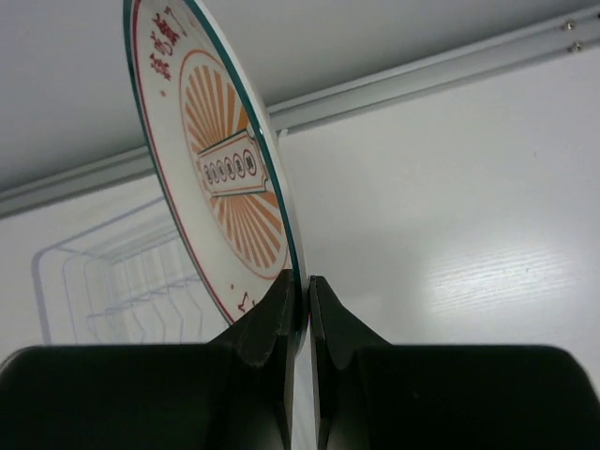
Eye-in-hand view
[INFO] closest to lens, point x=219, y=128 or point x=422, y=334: point x=219, y=128
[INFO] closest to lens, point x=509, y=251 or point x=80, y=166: point x=509, y=251
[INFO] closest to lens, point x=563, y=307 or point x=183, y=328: point x=563, y=307
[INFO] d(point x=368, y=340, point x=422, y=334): 374 millimetres
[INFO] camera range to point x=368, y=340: 83 millimetres
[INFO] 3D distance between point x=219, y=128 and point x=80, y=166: 526 millimetres
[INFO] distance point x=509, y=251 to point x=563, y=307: 79 millimetres
